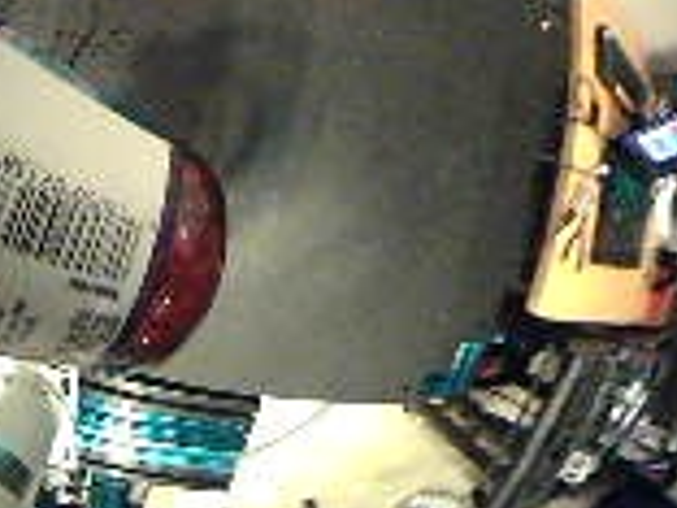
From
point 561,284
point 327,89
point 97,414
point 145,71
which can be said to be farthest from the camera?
point 561,284

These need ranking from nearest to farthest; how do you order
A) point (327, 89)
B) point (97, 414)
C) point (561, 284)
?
point (327, 89) → point (97, 414) → point (561, 284)

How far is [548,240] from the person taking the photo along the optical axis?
0.519 metres

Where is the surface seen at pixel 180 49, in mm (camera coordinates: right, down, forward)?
(-145, -180, 237)

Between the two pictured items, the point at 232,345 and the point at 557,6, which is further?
the point at 557,6

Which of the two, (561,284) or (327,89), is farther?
(561,284)

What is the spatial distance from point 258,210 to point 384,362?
0.735 feet

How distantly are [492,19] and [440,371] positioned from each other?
0.485 m

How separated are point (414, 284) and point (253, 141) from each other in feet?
0.766

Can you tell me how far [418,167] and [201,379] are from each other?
0.316 m

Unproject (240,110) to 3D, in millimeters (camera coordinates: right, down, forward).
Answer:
(-89, -128, 271)

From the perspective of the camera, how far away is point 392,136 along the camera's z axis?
335 mm

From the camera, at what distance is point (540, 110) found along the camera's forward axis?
1.392ft

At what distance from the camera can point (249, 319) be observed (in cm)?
31.5

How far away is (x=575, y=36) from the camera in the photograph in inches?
18.71

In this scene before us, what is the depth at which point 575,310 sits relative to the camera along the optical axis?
1.897 feet

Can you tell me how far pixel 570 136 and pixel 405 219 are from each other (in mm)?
395

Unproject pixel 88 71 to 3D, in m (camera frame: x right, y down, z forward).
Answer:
(-0.228, -0.152, 0.213)

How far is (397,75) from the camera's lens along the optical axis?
1.063 ft

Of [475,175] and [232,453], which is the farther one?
[232,453]

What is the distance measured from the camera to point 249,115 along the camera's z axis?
0.903ft

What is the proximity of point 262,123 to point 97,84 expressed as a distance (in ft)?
0.533

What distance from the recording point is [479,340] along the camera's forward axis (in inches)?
17.49
